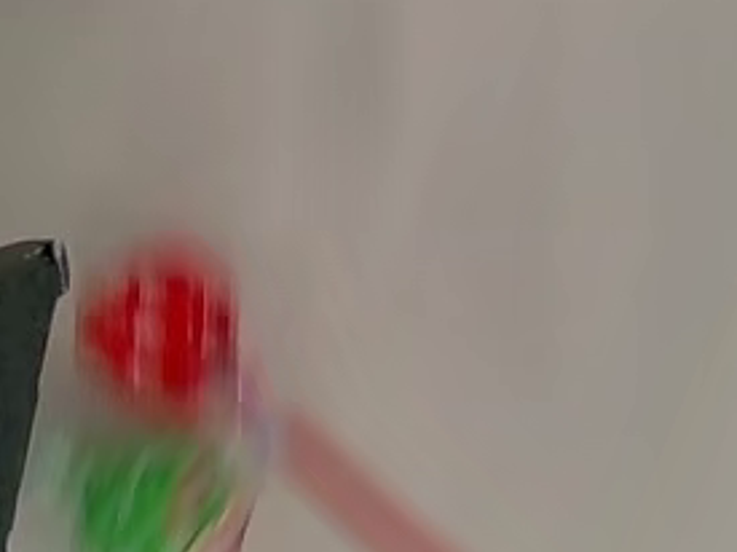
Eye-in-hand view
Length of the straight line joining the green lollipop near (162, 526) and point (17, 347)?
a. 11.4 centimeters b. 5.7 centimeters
b
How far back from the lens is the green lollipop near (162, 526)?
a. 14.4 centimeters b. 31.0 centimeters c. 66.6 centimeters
a
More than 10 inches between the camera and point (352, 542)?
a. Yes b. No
b
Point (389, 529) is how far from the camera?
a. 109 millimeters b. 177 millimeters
b
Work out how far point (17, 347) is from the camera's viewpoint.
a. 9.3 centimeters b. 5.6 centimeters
a
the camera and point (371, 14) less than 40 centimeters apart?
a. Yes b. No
a
